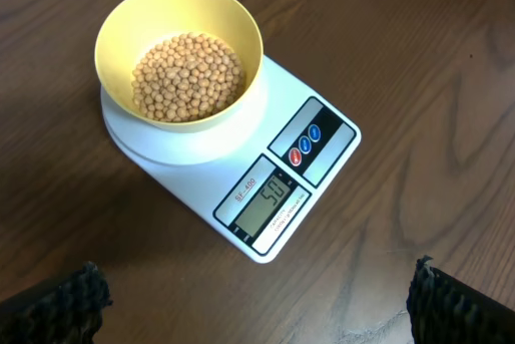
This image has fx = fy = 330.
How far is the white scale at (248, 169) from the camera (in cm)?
29.8
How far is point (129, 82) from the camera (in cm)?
26.0
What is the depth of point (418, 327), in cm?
9.8
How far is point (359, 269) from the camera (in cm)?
27.8
